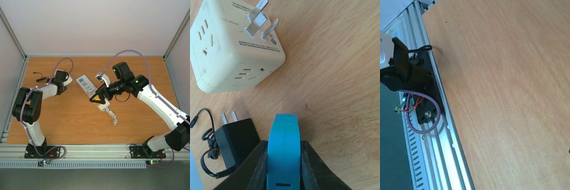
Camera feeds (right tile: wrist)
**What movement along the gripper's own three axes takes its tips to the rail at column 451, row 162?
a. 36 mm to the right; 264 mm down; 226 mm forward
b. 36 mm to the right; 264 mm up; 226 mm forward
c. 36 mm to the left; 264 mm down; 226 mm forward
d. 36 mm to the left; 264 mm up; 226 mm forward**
c.

